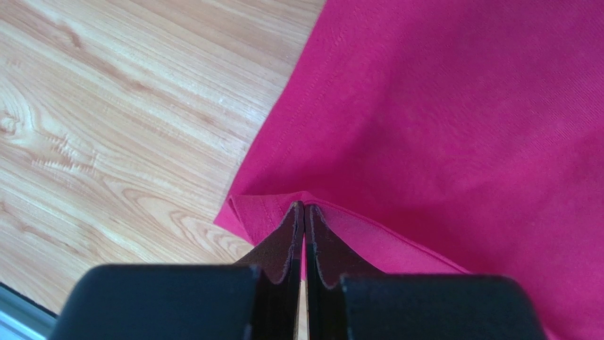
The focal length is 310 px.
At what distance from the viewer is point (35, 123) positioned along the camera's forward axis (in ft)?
0.789

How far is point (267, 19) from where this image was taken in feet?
0.604

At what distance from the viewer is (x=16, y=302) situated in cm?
31.0

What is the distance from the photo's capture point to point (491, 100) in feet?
0.522

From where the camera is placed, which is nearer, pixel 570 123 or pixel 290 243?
pixel 290 243

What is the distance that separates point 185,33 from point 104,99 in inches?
3.23

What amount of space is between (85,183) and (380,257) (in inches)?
9.33

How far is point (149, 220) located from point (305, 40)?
180mm

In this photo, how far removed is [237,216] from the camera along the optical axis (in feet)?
0.723

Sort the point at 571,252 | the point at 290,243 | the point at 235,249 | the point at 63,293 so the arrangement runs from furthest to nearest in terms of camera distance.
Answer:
1. the point at 63,293
2. the point at 235,249
3. the point at 571,252
4. the point at 290,243

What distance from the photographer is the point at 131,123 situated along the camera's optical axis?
0.729 ft

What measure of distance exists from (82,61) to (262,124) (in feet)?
0.464

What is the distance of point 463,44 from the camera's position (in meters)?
0.155

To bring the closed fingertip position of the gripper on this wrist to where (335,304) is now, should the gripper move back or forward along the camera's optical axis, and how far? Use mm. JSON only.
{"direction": "back", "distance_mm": 106}

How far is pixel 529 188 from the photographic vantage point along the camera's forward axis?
0.171 meters

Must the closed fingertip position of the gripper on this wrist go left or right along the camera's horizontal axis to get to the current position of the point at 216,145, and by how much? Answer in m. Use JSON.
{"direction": "left", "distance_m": 0.062}

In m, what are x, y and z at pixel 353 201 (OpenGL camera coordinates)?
(0.030, -0.018, -0.194)

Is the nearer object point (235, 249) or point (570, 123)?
point (570, 123)

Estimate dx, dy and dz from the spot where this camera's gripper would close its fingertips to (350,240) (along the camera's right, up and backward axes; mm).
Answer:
(29, -24, -45)

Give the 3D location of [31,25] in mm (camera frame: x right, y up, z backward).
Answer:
(-197, 106, -218)

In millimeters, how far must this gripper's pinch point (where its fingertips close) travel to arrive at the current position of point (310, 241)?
53

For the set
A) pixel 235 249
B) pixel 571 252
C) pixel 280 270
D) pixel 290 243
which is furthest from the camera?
pixel 235 249

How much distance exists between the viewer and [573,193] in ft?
0.550

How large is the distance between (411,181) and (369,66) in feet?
0.233

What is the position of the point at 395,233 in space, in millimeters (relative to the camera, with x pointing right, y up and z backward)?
(55, -37, -190)

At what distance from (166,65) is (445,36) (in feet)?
0.566

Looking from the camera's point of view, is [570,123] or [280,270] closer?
[280,270]
